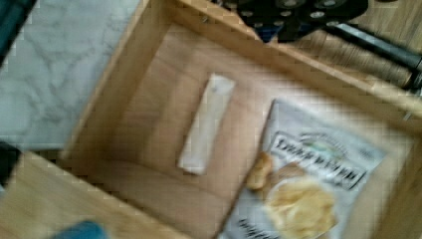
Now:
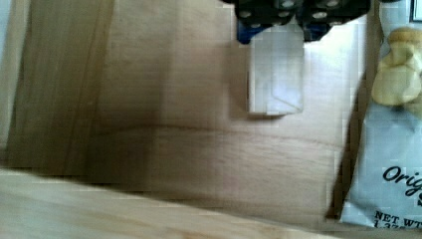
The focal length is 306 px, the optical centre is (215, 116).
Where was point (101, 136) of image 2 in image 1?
[105, 160]
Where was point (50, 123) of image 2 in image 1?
[83, 152]
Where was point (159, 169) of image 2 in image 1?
[130, 186]
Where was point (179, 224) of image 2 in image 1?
[120, 210]
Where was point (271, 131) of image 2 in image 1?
[194, 183]
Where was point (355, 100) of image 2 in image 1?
[242, 179]
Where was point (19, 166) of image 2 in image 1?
[66, 168]
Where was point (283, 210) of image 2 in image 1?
[188, 228]
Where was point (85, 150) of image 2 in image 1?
[95, 165]
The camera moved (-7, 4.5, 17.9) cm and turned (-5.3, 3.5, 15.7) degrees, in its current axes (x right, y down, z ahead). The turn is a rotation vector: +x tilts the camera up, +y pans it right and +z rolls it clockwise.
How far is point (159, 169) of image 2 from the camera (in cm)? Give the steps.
Same point in image 1: (130, 186)
Lens distortion: small
Without the rotation = (130, 186) rotated by (5.3, -3.5, -15.7) degrees = (130, 181)
Shift in x = 130 − 159 = -29 px
Pixels from centre = 130 − 215 = -85 px
Depth = (focal length × move right − pixels from centre × move ahead) / shift = (306 × (-7) − (-85) × 17.9) / (-29) = (-2142 − (-1521.5)) / (-29) = -620.5 / (-29) = 21.4 cm
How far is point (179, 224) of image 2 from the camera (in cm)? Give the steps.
Same point in image 1: (120, 210)
Lens distortion: small
Without the rotation = (120, 210) rotated by (5.3, -3.5, -15.7) degrees = (127, 206)
Shift in x = 127 − 179 = -52 px
Pixels from centre = 127 − 215 = -88 px
Depth = (focal length × move right − pixels from centre × move ahead) / shift = (306 × (-7) − (-88) × 17.9) / (-52) = (-2142 − (-1575.2)) / (-52) = -566.8 / (-52) = 10.9 cm
